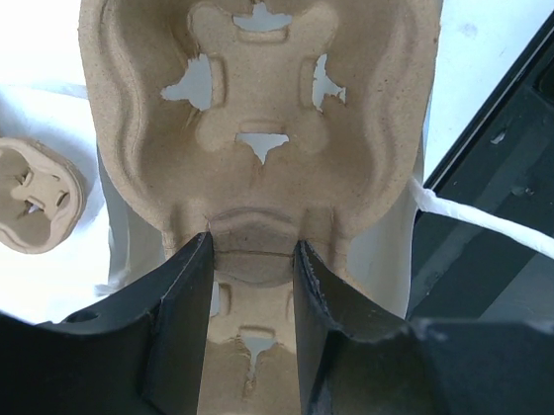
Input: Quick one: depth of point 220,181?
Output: 14.9 cm
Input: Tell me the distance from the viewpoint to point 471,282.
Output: 44.9 cm
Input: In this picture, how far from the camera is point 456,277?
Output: 44.8 cm
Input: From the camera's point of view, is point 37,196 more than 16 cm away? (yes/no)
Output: Yes
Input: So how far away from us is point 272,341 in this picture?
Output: 20.0 cm
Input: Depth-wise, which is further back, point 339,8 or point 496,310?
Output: Point 496,310
